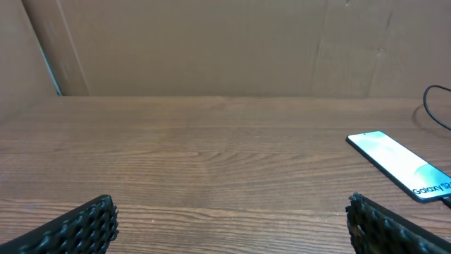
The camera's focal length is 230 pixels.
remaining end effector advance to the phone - 7.1 inches
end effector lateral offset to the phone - right 11.0 inches
